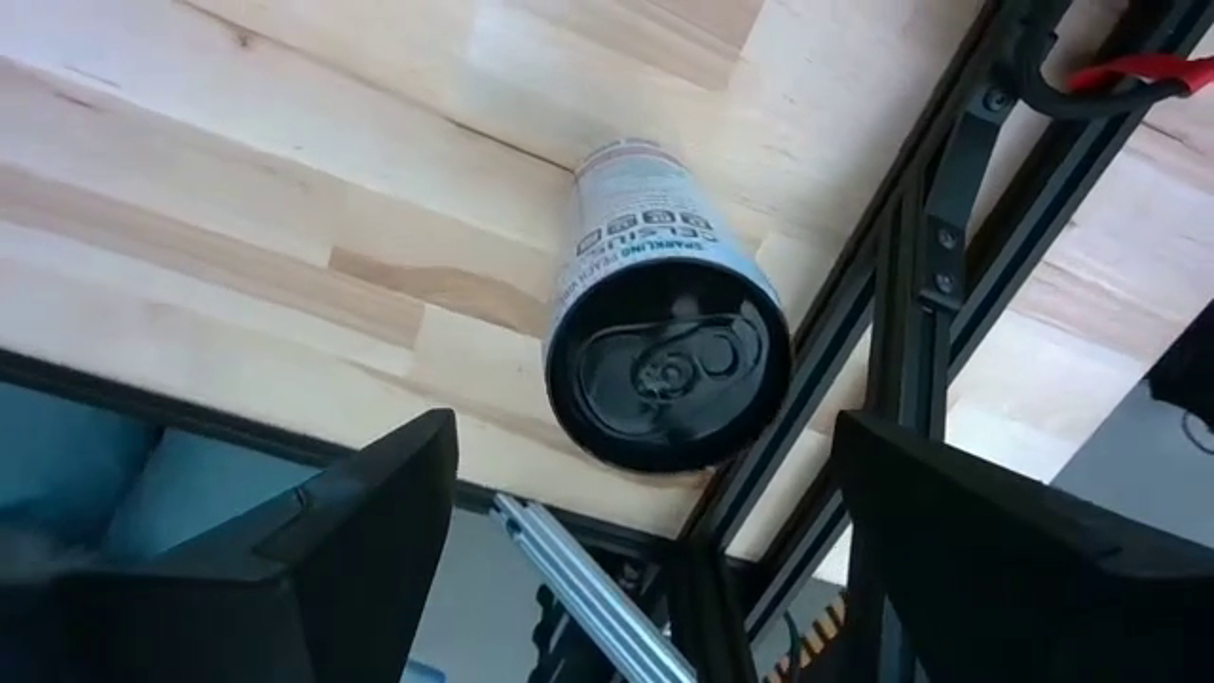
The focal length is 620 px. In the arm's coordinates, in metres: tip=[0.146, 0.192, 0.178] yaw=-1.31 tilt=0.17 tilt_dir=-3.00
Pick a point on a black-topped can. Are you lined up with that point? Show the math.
Black-topped can: at (668, 353)
Where the gripper would land: (654, 356)
Error right in the picture ≈ 0.003 m
Error up in the picture ≈ 0.000 m
Picture right, in the arm's axes = (cos(yaw), sin(yaw)) = (cos(-1.31), sin(-1.31)) = (0.258, -0.966)
Picture up, in the arm's axes = (-sin(yaw), cos(yaw)) = (0.966, 0.258)
Move = error right × picture right + error up × picture up = 0.003 × (0.258, -0.966) + 0.000 × (0.966, 0.258) = (0.001, -0.003) m
New position = tip + move = (0.146, 0.192) + (0.001, -0.003) = (0.147, 0.189) m
Distance to move = √(0.001² + (-0.003)²) = 0.003 m
Lined up (within 0.02 m)? 0.003 < 0.02, so yes
